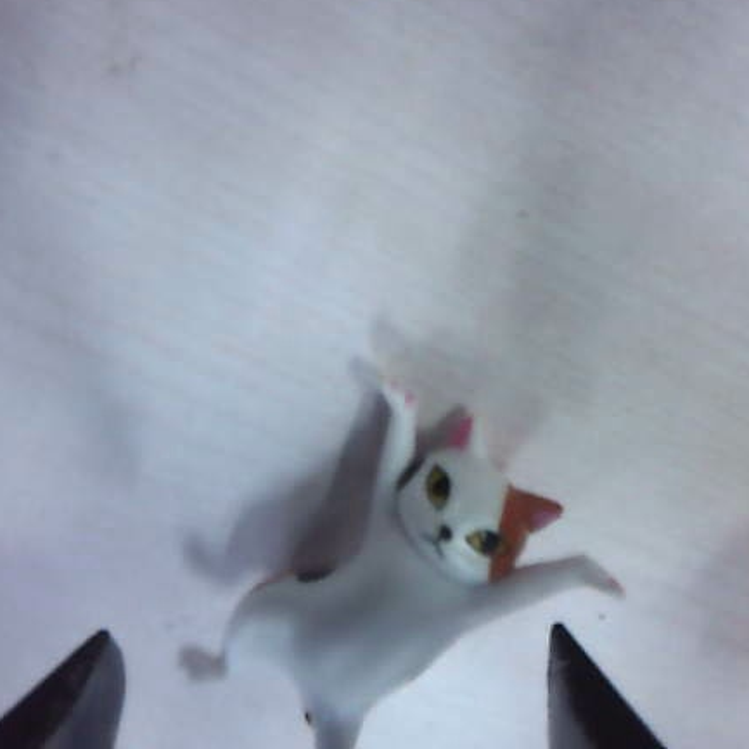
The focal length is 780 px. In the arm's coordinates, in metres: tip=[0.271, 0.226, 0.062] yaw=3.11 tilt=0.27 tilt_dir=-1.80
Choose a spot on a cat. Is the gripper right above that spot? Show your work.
Cat: pixel (331, 706)
Where the gripper would land: (351, 517)
Gap right in the image ~ -0.003 m
Gap up in the image ~ -0.023 m
Image right, in the arm's axes = (cos(yaw), sin(yaw)) = (cos(3.11), sin(3.11)) = (-1.000, 0.032)
Image up, in the arm's axes = (-sin(yaw), cos(yaw)) = (-0.032, -1.000)
Move = gap right * image right + gap up * image up = -0.003 * (-1.000, 0.032) + (-0.023) * (-0.032, -1.000) = (0.004, 0.023) m
New position = tip + move = (0.271, 0.226) + (0.004, 0.023) = (0.275, 0.249) m
Distance to move = sqrt(0.004**2 + 0.023**2) = 0.023 m
Lined up (within 0.02 m)? 0.023 >= 0.02, so no
